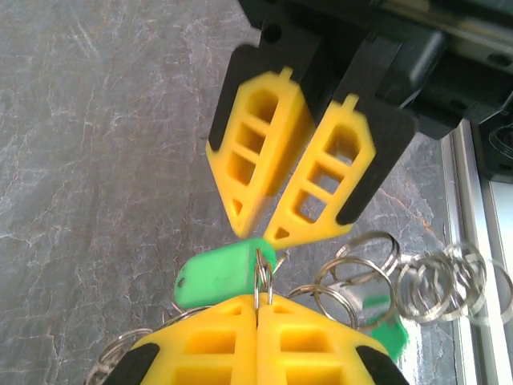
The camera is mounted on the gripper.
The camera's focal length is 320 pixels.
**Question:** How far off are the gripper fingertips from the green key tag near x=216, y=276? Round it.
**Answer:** 3 cm

